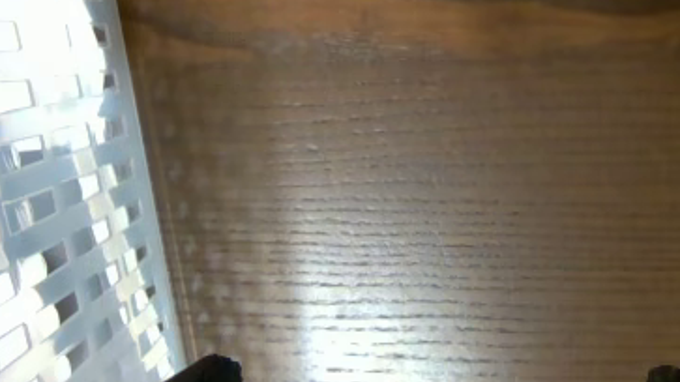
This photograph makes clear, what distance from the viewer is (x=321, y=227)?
0.687 feet

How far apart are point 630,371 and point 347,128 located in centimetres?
12.7

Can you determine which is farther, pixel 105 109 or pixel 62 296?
pixel 105 109

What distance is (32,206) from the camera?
0.170 meters

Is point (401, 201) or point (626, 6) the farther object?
point (401, 201)

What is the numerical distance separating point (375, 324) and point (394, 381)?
0.023m

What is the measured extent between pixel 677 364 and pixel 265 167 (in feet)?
0.508

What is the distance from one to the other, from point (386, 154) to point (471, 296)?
0.185 feet

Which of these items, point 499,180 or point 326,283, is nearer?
point 499,180

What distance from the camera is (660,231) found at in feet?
0.598

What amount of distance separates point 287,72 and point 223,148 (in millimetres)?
34

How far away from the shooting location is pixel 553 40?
0.577 ft

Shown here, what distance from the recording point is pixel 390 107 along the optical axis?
0.193 m

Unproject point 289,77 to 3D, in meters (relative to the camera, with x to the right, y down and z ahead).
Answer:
(-0.015, -0.036, 0.199)

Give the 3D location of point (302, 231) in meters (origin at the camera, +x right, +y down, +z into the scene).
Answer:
(-0.012, 0.014, 0.211)

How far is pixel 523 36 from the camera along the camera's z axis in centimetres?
17.8

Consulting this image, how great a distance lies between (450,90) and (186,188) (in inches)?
3.78

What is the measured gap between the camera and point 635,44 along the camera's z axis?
0.170 meters

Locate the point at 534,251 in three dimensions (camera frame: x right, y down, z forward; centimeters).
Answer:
(6.4, 2.0, 19.4)

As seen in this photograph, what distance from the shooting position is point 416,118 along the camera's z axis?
0.192 metres

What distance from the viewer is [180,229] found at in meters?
0.223
